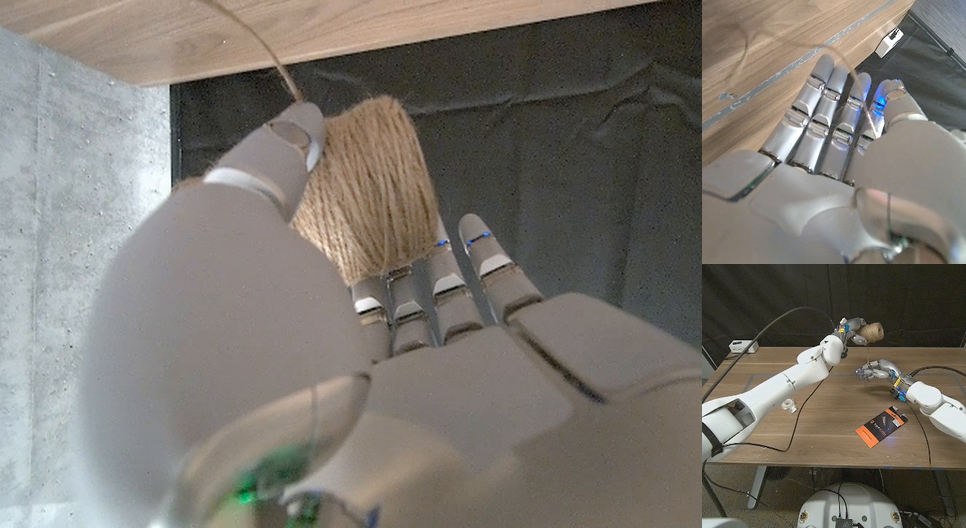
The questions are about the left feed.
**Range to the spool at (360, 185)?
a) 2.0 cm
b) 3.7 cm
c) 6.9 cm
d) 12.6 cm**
d) 12.6 cm

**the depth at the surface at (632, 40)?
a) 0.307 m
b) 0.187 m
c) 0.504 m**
a) 0.307 m

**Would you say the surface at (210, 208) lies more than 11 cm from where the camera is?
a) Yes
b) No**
b) No

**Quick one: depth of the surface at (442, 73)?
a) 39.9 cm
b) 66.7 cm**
a) 39.9 cm

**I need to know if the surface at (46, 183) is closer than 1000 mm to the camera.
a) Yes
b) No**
a) Yes

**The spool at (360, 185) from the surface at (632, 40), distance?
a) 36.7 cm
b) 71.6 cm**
a) 36.7 cm

